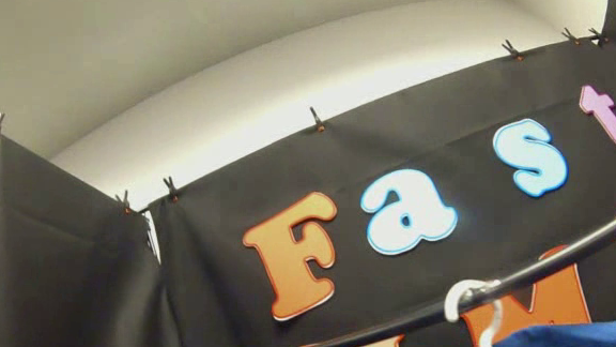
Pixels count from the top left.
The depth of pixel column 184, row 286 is 34 inches.
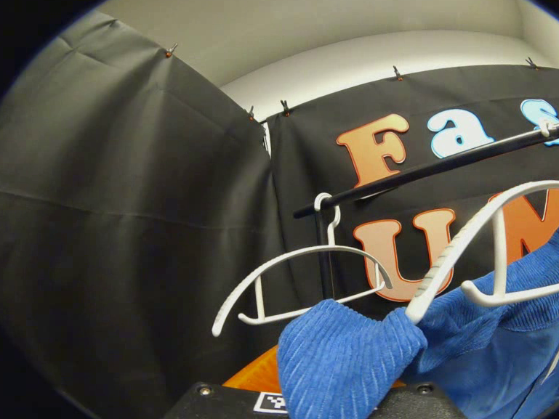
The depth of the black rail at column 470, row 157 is 7 inches.
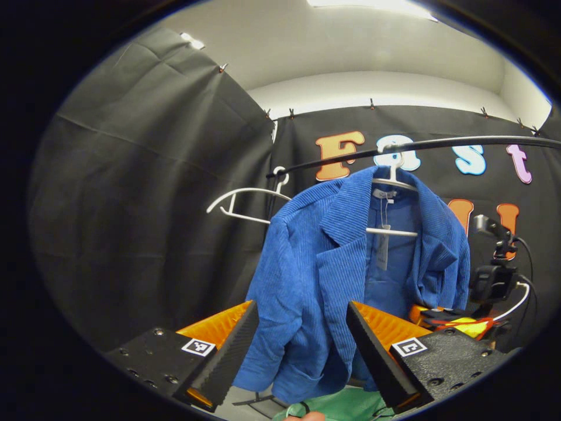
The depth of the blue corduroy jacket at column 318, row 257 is 10 inches.
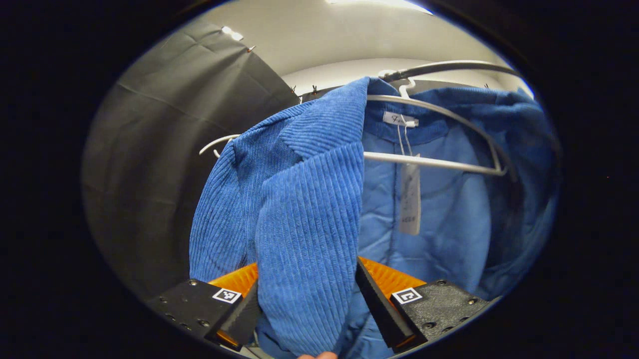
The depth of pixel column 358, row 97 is 5 inches.
